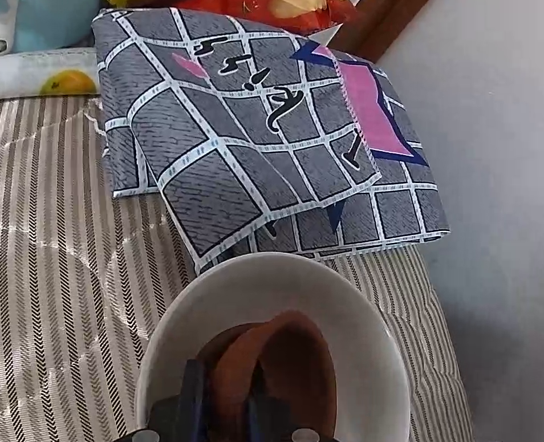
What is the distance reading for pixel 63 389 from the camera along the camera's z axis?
120mm

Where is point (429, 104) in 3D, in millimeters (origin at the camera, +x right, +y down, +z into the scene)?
(212, -161, 419)

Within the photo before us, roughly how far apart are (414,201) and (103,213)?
23.0cm

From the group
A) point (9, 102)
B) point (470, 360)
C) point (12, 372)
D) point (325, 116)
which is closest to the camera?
point (12, 372)

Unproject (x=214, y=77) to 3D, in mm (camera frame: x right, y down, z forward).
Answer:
(-33, -91, 205)

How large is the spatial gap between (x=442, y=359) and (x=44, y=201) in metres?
0.313

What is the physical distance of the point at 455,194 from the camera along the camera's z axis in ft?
1.303

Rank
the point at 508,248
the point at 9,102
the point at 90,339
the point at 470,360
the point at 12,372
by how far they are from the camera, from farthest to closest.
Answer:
1. the point at 470,360
2. the point at 508,248
3. the point at 9,102
4. the point at 90,339
5. the point at 12,372

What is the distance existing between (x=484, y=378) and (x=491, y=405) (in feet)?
0.120

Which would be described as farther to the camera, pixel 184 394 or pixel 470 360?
pixel 470 360

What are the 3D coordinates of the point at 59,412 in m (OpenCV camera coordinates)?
(-0.090, 0.080, 0.113)

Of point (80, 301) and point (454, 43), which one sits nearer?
point (80, 301)

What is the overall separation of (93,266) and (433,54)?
1.535ft

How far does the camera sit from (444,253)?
41.2 centimetres

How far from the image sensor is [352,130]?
10.14 inches

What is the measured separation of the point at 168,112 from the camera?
0.517ft

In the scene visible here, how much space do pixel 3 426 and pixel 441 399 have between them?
11.66 inches

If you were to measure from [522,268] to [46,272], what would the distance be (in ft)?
1.419

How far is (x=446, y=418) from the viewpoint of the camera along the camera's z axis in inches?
8.97

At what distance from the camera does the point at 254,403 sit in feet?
0.283

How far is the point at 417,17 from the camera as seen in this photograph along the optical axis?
410 mm

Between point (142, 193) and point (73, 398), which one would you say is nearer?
point (73, 398)

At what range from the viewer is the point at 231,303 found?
0.135 metres
